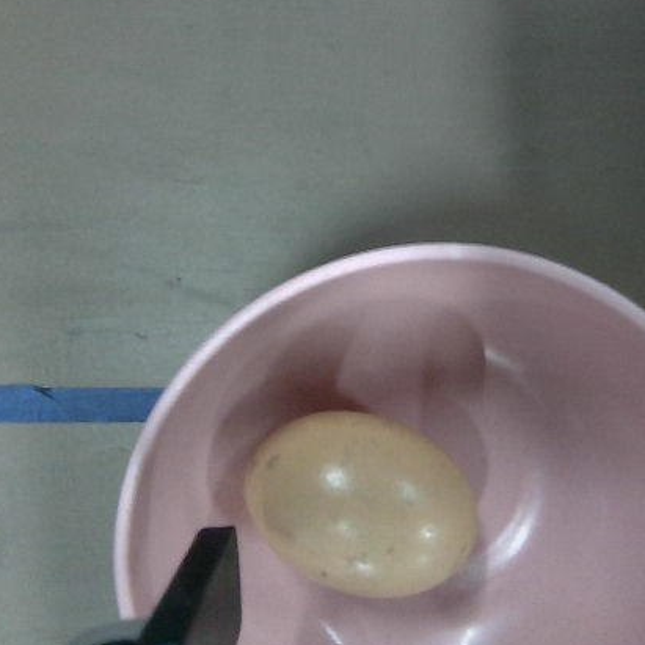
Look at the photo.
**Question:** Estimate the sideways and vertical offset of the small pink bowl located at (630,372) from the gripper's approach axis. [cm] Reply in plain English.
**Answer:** Aligning the claw with the small pink bowl located at (630,372) in gripper coordinates takes 4.0 centimeters right and 3.6 centimeters up.

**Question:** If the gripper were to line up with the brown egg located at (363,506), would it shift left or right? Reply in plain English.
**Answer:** Compared with the jaws, the brown egg located at (363,506) is off to the left.

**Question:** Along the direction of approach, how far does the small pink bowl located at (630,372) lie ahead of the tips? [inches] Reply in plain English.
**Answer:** Ignoring sideways offset, the small pink bowl located at (630,372) is ahead of the fingertips along the gripper's pointing direction by 0.3 inches.

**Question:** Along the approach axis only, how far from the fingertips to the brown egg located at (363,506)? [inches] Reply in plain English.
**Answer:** Only counting the approach direction, the brown egg located at (363,506) is forward of the fingertip plane by 0.5 inches.

